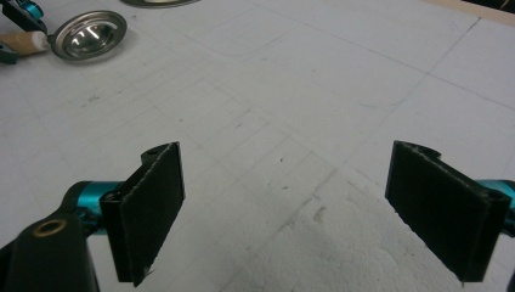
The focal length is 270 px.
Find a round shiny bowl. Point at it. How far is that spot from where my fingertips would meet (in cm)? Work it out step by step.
Where the fingertips would meet: at (278, 161), depth ≈ 11.2 cm
Round shiny bowl: at (91, 33), depth ≈ 26.8 cm
Forward = object depth − fingertip depth = 26.8 − 11.2 = 15.6 cm
Right of the fingertips ≈ -17.8 cm
Down from the fingertips ≈ -12.1 cm
Distance = √(forward² + right² + down²) = √(15.6² + (-17.8)² + (-12.1)²) = 26.6 cm
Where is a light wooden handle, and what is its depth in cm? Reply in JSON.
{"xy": [27, 43], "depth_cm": 24.6}
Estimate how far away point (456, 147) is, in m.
0.174
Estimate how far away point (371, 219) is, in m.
0.145
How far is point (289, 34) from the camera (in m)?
0.269
